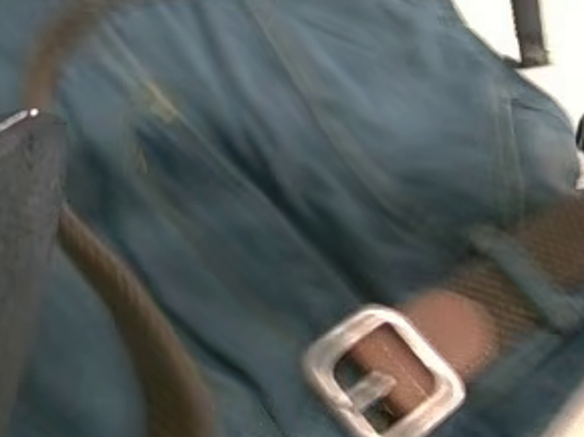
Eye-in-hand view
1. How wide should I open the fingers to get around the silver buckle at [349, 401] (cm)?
Roughly 5.0 centimetres.
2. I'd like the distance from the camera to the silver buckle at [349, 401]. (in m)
That's 0.278 metres.
